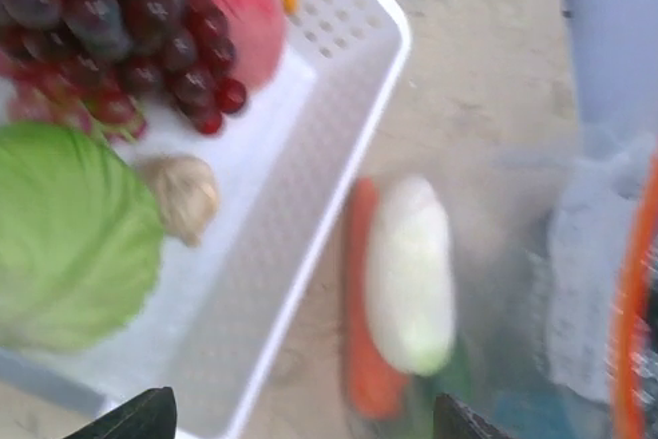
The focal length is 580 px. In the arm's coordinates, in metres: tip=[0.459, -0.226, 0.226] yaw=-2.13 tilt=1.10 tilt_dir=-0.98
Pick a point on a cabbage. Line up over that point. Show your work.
Cabbage: at (40, 237)
Spot straight below the gripper: (75, 383)
Offset right in the image: about -0.040 m
Offset up in the image: about 0.058 m
Image right, in the arm's axes = (cos(yaw), sin(yaw)) = (cos(-2.13), sin(-2.13)) = (-0.531, -0.848)
Image up, in the arm's axes = (-sin(yaw), cos(yaw)) = (0.848, -0.531)
Move = offset right * image right + offset up * image up = -0.040 * (-0.531, -0.848) + 0.058 * (0.848, -0.531) = (0.070, 0.003) m
Goal = tip + move = (0.459, -0.226) + (0.070, 0.003) = (0.529, -0.223) m
Length of the move = sqrt(0.070^2 + 0.003^2) = 0.070 m
Lined up before moving (within 0.02 m)? 0.070 >= 0.02, so no
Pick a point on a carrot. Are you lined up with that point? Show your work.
Carrot: at (367, 343)
Spot straight below the gripper: (75, 383)
Offset right in the image: about 0.176 m
Offset up in the image: about 0.026 m
Image right, in the arm's axes = (cos(yaw), sin(yaw)) = (cos(-2.13), sin(-2.13)) = (-0.531, -0.848)
Image up, in the arm's axes = (-sin(yaw), cos(yaw)) = (0.848, -0.531)
Move = offset right * image right + offset up * image up = 0.176 * (-0.531, -0.848) + 0.026 * (0.848, -0.531) = (-0.071, -0.163) m
Goal = tip + move = (0.459, -0.226) + (-0.071, -0.163) = (0.388, -0.389) m
Length of the move = sqrt((-0.071)^2 + (-0.163)^2) = 0.178 m
Lined up (within 0.02 m)? 0.178 >= 0.02, so no
